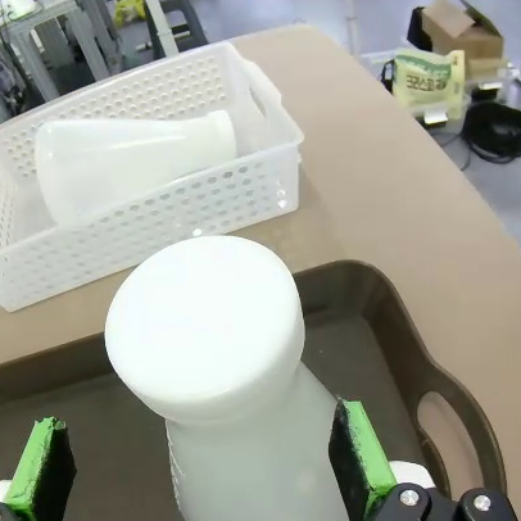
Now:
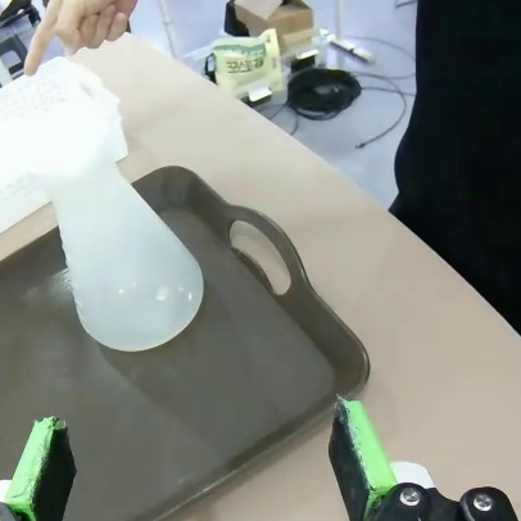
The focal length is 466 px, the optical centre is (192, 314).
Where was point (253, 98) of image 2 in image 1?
[428, 120]
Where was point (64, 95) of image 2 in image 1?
[226, 94]
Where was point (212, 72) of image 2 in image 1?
[389, 81]
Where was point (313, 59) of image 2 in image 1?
[495, 93]
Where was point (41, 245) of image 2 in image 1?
hidden
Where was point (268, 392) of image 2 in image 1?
out of view
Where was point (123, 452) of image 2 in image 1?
out of view
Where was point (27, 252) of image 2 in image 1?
hidden
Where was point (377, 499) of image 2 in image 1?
on the gripper
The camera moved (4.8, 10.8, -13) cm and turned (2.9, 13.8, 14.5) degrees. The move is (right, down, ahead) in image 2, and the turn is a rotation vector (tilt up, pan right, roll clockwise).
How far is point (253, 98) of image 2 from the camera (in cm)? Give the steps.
Same point in image 1: (428, 120)
Lens distortion: too large to triangulate
Depth: about 187.2 cm
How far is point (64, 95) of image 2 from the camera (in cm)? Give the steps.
Same point in image 1: (226, 94)
Lens distortion: too large to triangulate
Depth: about 59.1 cm
